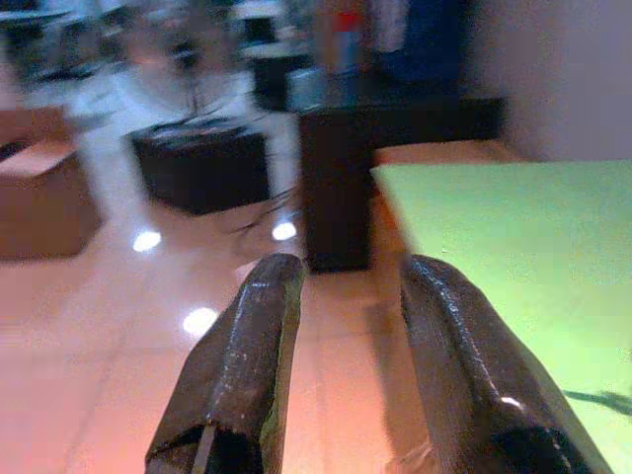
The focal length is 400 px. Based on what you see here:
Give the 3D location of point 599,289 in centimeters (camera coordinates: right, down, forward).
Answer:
(26.7, 4.5, 37.8)

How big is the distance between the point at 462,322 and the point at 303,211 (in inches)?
38.11

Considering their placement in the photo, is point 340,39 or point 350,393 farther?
point 340,39

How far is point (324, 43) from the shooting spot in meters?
1.178

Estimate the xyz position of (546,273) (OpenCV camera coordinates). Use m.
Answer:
(0.226, 0.031, 0.396)

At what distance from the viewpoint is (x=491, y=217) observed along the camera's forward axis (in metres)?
0.484

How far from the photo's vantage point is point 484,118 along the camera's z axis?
93.4cm

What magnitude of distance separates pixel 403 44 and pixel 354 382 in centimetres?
84.2

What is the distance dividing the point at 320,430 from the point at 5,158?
4.007 feet

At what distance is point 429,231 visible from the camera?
1.498ft

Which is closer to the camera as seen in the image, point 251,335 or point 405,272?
point 251,335

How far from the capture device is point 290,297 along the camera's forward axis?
8.0 cm

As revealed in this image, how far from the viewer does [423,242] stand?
0.437 meters

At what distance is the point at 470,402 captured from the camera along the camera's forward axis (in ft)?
0.197

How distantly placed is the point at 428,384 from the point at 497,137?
1.014m

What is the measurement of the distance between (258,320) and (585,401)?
0.994ft

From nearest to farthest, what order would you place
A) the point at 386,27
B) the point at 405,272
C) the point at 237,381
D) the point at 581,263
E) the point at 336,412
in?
the point at 237,381
the point at 405,272
the point at 581,263
the point at 336,412
the point at 386,27

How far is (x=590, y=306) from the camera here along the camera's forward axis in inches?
14.11

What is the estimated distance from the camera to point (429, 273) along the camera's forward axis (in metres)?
0.084

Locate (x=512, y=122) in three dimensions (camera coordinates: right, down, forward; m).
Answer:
(0.457, -0.284, 0.942)

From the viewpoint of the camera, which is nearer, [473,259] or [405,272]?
[405,272]

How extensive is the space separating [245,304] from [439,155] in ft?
2.869

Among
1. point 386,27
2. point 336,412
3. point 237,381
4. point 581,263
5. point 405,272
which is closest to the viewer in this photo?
point 237,381
